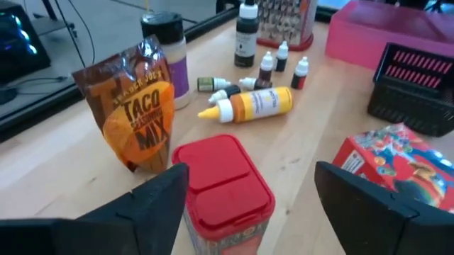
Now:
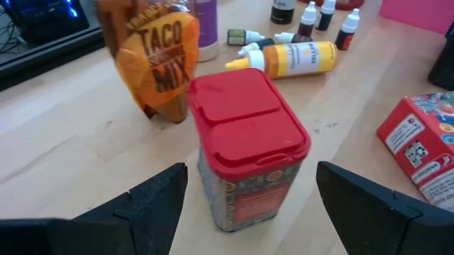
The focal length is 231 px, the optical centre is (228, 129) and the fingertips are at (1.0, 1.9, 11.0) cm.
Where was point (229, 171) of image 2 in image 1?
[212, 235]
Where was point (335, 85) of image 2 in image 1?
[294, 123]
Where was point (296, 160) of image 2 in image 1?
[265, 217]
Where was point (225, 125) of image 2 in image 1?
[207, 193]
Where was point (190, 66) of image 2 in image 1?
[168, 123]
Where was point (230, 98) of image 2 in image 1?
[210, 166]
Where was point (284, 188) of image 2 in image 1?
[258, 237]
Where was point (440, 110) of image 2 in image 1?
[374, 145]
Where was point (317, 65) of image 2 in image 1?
[278, 108]
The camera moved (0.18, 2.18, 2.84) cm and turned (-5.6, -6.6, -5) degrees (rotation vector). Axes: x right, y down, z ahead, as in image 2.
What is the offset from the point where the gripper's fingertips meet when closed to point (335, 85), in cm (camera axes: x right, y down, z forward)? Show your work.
Match in image 1: (294, 123)
Lens distortion: small
Corrected for the turn = (294, 123) rotated by (5.6, 6.6, 5) degrees = (326, 107)
Disparity in y = 107 − 85 = 22 px
Pixels from centre = 107 − 129 = -22 px
Depth = (focal length × move down − pixels from centre × move ahead) ÷ disparity = (231 × 2.18 − (-22) × 2.84) ÷ 22 = (503.58 − (-62.48)) ÷ 22 = 566.06 ÷ 22 = 25.7 cm
Right of the camera = (x − centre x) × depth ÷ focal length = (335 − 228) × 25.7 ÷ 231 = 11.9 cm
Down from the camera = (y − centre y) × depth ÷ focal length = (85 − 129) × 25.7 ÷ 231 = -4.9 cm
From the fingertips = (right, down, depth) − fingertips = (11.9, -4.9, 25.7) − (1.0, 1.9, 11.0) = (10.9, -6.8, 14.7) cm
Would closing now pinch that exact spot? no
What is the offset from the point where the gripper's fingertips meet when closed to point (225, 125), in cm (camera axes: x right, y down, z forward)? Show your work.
Match in image 1: (207, 193)
Lens distortion: small
Corrected for the turn = (207, 193) rotated by (5.6, 6.6, 5) degrees = (229, 168)
Disparity in y = 168 − 125 = 43 px
Pixels from centre = 168 − 129 = 39 px
Depth = (focal length × move down − pixels from centre × move ahead) ÷ disparity = (231 × 2.18 − 39 × 2.84) ÷ 43 = (503.58 − 110.76) ÷ 43 = 392.82 ÷ 43 = 9.1 cm
Right of the camera = (x − centre x) × depth ÷ focal length = (225 − 228) × 9.1 ÷ 231 = -0.1 cm
Down from the camera = (y − centre y) × depth ÷ focal length = (125 − 129) × 9.1 ÷ 231 = -0.2 cm
From the fingertips = (right, down, depth) − fingertips = (-0.1, -0.2, 9.1) − (1.0, 1.9, 11.0) = (-1.1, -2.1, -1.9) cm
Would closing now pinch that exact spot? no
